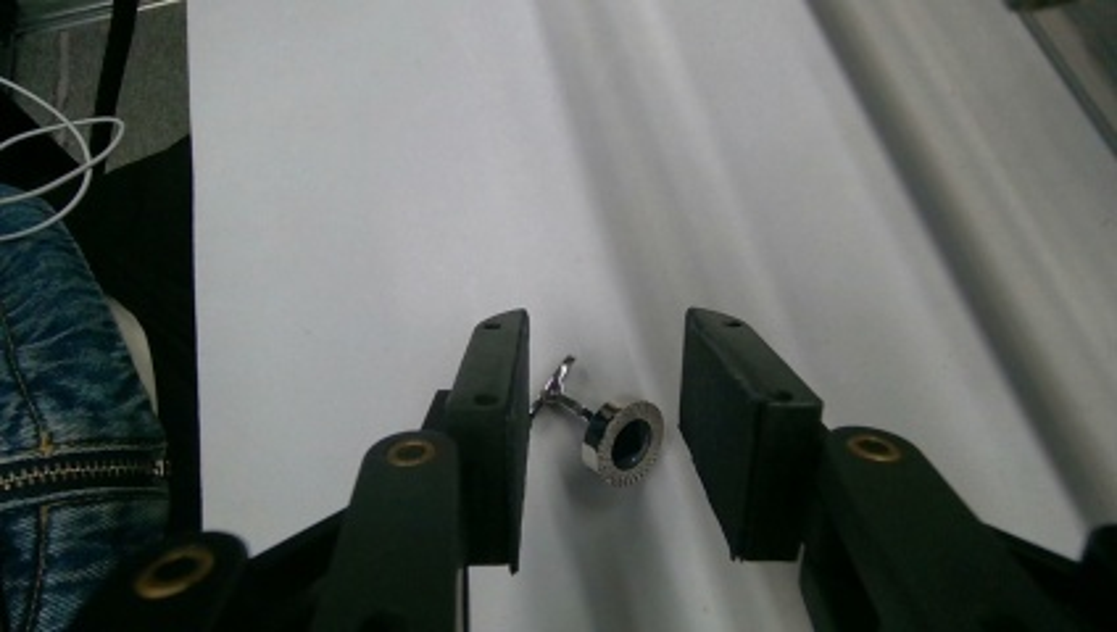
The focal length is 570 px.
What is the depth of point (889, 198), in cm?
13.7
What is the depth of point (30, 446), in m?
0.173
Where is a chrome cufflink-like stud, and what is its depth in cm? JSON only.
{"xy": [623, 441], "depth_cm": 11.5}
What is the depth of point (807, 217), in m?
0.137
